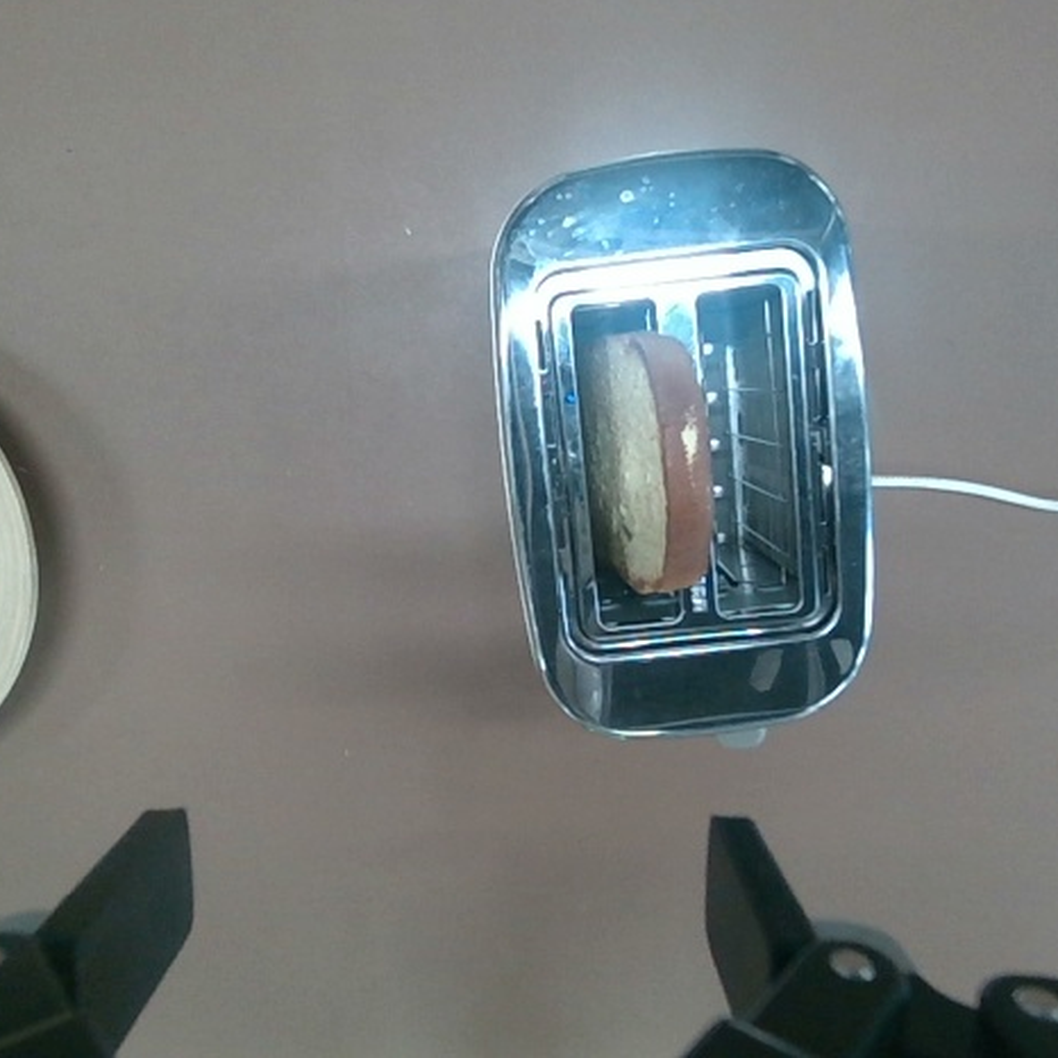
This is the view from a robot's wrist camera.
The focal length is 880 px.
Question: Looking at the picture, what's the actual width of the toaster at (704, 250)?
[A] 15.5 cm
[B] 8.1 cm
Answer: A

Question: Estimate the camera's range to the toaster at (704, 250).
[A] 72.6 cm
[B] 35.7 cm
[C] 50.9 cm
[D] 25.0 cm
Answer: B

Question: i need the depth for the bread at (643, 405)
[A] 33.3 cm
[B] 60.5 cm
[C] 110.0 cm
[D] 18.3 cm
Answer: A

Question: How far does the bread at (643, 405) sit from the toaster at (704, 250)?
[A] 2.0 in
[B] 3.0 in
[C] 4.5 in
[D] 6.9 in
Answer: B

